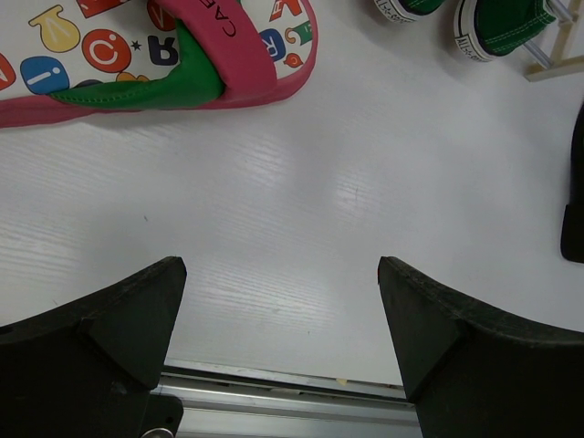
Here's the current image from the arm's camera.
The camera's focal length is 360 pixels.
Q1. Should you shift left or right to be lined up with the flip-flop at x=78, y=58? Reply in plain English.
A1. The side of the gripper that the flip-flop at x=78, y=58 is on is the left.

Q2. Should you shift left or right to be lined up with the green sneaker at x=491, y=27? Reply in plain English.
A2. The side of the gripper that the green sneaker at x=491, y=27 is on is the right.

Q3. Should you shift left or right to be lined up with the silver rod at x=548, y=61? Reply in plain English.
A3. The side of the gripper that the silver rod at x=548, y=61 is on is the right.

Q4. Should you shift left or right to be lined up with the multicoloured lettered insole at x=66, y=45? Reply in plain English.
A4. The side of the gripper that the multicoloured lettered insole at x=66, y=45 is on is the left.

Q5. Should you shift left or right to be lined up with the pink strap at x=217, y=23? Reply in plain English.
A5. The side of the gripper that the pink strap at x=217, y=23 is on is the left.

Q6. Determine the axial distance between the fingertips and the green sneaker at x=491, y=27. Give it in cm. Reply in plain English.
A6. The gripper's remaining advance to be level with the green sneaker at x=491, y=27 is 23.4 cm.

